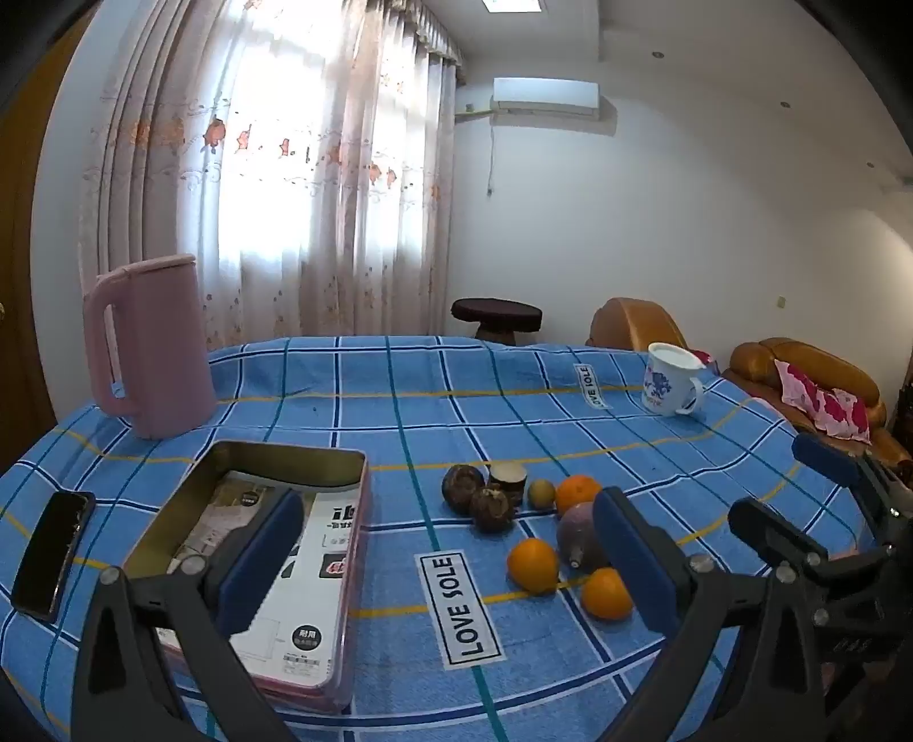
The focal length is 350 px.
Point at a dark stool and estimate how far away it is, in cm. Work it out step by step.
Position in the image: (499, 318)
Opposite edges: (451, 311), (539, 328)
Size in the image = √((539 − 451)² + (328 − 311)²) = 90 px
Actual size ≈ 58.2 cm
Distance from the camera = focal length × actual size / size in the image = 350 × 58.2 / 90 = 226.3 cm
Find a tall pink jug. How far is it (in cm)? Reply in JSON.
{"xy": [153, 299], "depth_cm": 28.0}
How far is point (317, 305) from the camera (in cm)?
140.6
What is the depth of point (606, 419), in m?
0.46
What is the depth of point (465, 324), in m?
2.59
